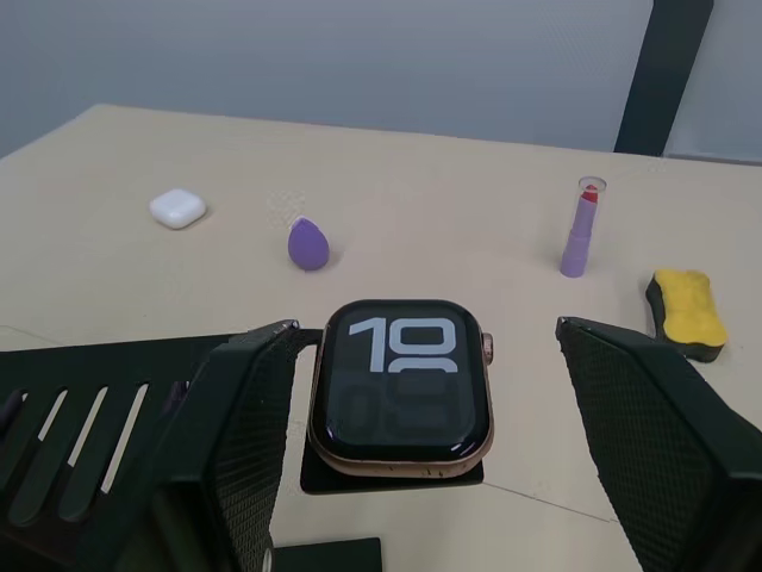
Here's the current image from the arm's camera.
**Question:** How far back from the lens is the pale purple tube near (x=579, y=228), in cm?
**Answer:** I'd say 35.4 centimetres.

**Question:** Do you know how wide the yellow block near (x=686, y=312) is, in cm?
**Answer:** Somewhere near 4.3 centimetres.

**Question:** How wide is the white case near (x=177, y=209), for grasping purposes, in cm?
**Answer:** I'd estimate 5.2 centimetres.

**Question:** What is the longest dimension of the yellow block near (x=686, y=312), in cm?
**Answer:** I make the yellow block near (x=686, y=312) about 7.1 centimetres.

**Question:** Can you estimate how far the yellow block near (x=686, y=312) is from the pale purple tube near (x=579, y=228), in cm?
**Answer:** ~9.4 centimetres

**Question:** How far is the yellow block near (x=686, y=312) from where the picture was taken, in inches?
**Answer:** 12.6 inches from the camera.

